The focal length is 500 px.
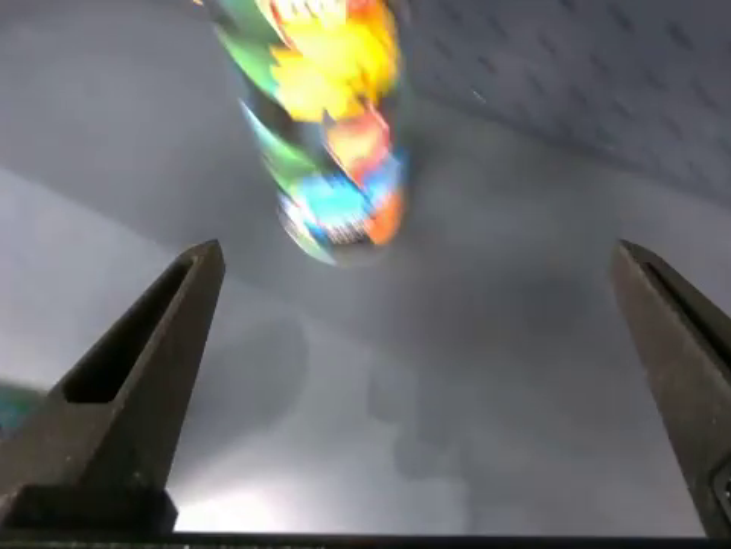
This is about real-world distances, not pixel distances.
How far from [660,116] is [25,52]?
35.2 centimetres

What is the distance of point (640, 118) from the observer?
0.706 ft

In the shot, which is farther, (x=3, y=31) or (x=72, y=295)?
(x=3, y=31)

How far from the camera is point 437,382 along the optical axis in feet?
0.704

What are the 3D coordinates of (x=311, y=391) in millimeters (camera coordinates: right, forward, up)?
(-24, 216, -51)

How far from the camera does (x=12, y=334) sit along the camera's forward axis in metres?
0.235

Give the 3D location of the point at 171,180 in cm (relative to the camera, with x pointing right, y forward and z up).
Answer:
(-10.2, 26.2, 4.9)

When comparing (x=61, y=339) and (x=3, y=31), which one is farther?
(x=3, y=31)

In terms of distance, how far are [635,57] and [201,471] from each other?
0.242 meters

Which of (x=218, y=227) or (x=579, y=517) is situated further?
(x=218, y=227)

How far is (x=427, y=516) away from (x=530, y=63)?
196mm

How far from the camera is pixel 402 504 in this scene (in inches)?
7.77

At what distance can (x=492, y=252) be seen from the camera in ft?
0.773

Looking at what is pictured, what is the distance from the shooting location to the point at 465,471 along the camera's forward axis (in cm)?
20.1

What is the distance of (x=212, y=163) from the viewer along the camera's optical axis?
0.866 ft

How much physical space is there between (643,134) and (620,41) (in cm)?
4.8

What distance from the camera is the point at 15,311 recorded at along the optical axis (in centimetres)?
24.0

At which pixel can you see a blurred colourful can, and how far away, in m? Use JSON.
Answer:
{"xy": [331, 138], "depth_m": 0.157}
